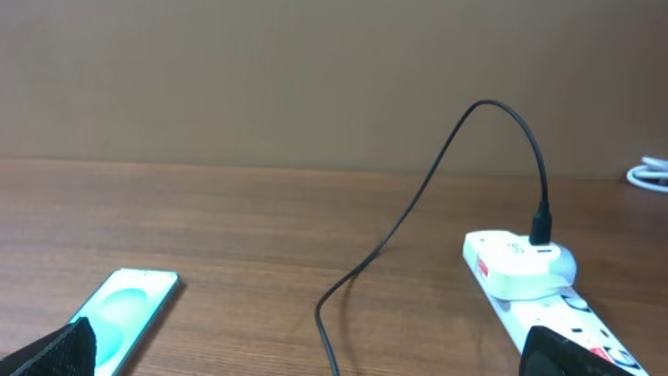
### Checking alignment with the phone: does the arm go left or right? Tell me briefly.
left

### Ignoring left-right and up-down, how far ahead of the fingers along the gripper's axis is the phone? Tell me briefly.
22.3 cm along the approach axis.

